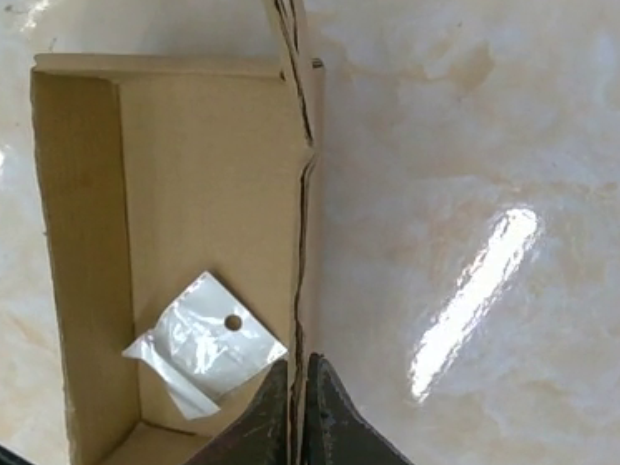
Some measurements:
From the lens, the point at [457, 361] is about 29.8 cm away.
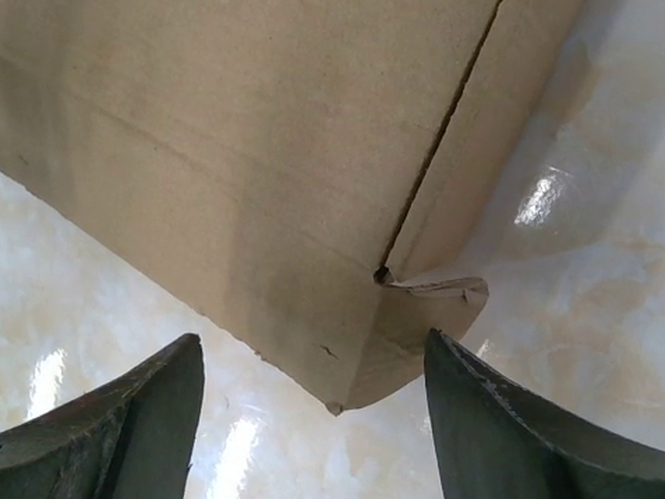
From the lens, the point at [469, 4] is about 11.1 cm away.
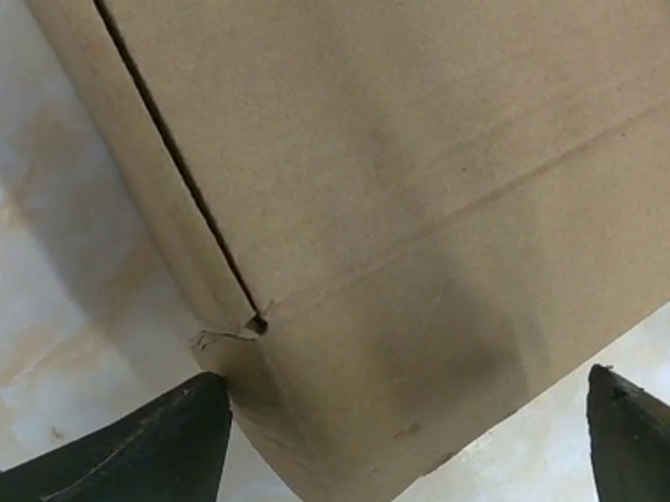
From the lens, the point at [183, 74] is about 12.3 cm away.
